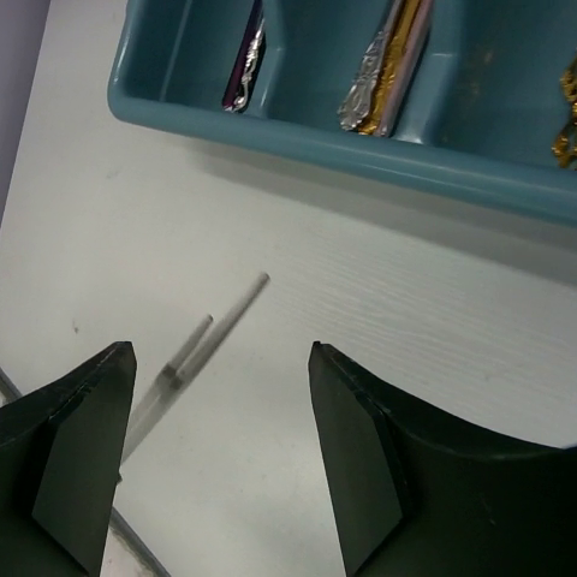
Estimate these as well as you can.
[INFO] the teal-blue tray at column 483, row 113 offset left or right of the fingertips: Right 5.7 inches
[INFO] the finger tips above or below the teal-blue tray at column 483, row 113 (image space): Below
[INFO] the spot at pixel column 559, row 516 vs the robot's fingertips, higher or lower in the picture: Lower
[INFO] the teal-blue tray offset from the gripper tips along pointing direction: 6.4 inches
